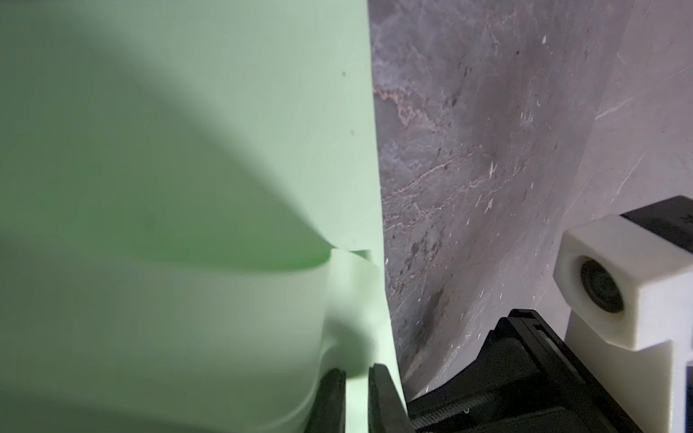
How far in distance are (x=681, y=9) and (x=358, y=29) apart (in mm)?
731

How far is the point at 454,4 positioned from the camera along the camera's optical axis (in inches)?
3.42

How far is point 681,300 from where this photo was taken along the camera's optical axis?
7.9cm

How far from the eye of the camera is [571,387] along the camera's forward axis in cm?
12.3

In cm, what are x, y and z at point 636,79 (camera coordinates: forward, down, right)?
(50.8, -22.6, 51.5)

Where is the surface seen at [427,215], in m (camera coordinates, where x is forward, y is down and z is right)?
(0.113, -0.001, 0.031)

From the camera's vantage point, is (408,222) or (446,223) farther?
(446,223)

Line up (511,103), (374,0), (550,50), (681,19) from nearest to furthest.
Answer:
(374,0), (511,103), (550,50), (681,19)

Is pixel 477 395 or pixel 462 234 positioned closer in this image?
pixel 477 395

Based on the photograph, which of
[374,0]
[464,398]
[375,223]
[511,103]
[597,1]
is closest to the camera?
[374,0]

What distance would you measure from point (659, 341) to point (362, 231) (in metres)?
0.093

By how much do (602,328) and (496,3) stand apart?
4.33 inches

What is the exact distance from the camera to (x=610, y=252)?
86 mm

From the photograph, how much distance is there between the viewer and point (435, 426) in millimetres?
133

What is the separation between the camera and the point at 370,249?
3.44 inches

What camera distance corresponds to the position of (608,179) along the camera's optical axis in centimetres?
55.0

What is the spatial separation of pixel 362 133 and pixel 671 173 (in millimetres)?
702

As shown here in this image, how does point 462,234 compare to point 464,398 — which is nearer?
point 464,398

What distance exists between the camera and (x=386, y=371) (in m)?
0.090

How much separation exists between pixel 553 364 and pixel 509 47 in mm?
134

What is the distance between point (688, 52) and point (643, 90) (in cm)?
6.8

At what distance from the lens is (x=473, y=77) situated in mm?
109

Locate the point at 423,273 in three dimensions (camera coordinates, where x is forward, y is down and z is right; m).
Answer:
(0.126, 0.022, 0.033)
